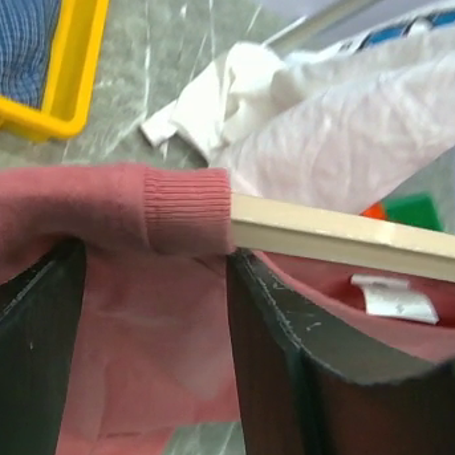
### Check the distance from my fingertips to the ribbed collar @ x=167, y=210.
About 1.5 in

